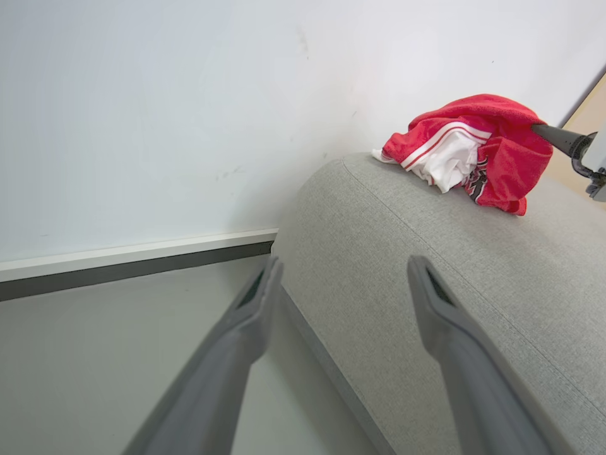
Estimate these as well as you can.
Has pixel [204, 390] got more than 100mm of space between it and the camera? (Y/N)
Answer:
N
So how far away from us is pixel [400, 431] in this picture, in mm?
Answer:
Around 352mm.
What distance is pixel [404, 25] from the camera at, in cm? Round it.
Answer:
52cm from the camera.
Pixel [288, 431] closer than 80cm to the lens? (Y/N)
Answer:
Y
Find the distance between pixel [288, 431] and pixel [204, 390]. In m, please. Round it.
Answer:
That's roughly 0.47m.
